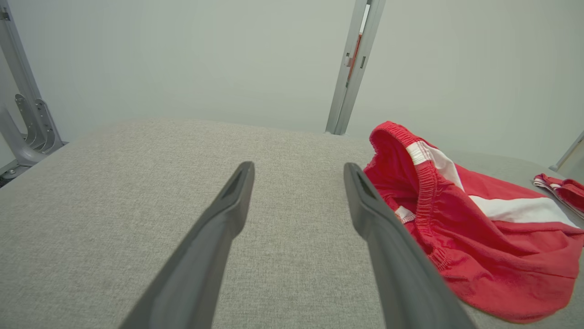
which of the shorts near (481, 244) and the point at (179, 259) does the camera see from farther away
Reply in plain English. Between the shorts near (481, 244) and the point at (179, 259), the greater distance from the camera belongs to the shorts near (481, 244).
More than 0.28 meters between the camera and the point at (160, 63)? Answer yes or no. yes
Tell me the depth offset from the point at (212, 235) to the point at (442, 92). I need it in meters. Reply in plain English. How much farther the point at (442, 92) is than the point at (212, 235) from the camera: 0.661 meters.
Distance from camera to the point at (283, 195): does it exceed 0.6 meters? Answer yes or no. no
Find the depth of the point at (325, 31). I need it in meters. Reply in plain English. The range from the camera to the point at (325, 31) is 0.629 meters.
Report the depth value at the point at (117, 285). I need it in meters. Reply in plain English. The picture puts the point at (117, 285) at a depth of 0.174 meters.
